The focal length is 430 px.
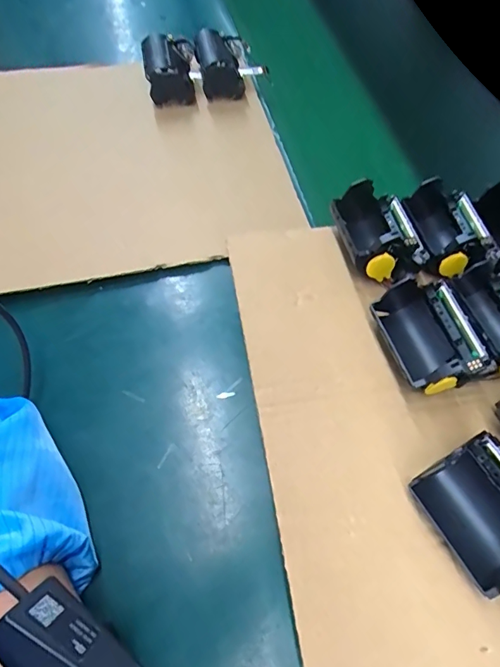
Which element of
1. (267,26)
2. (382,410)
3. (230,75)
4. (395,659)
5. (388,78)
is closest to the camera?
(395,659)

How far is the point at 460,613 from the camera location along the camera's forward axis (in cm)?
22.5

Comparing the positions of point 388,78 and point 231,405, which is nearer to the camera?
point 231,405

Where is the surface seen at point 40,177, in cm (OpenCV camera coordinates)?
(-14.9, -11.1, 30.7)

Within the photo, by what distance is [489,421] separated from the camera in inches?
10.87

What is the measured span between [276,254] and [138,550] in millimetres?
223

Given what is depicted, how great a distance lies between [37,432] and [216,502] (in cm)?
12.4

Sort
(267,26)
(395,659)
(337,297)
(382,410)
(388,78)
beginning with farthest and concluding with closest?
(388,78), (267,26), (337,297), (382,410), (395,659)

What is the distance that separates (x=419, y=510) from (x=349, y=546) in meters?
0.046

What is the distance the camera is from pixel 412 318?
0.970ft

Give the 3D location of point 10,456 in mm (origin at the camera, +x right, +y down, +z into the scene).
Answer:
(-138, 71, 248)

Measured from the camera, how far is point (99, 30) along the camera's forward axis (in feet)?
1.701

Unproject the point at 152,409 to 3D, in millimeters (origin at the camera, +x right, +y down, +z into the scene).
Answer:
(-73, 57, 322)

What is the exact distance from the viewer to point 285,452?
254mm

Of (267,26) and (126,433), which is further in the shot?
(267,26)

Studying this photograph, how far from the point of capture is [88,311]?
0.357 meters

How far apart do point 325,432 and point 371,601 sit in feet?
0.294

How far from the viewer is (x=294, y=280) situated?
0.313 meters

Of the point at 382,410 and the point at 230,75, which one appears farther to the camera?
the point at 230,75

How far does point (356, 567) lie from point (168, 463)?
0.140 metres

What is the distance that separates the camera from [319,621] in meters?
0.217

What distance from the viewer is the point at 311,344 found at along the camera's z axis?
288mm

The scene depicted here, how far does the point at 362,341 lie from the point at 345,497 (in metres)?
0.102
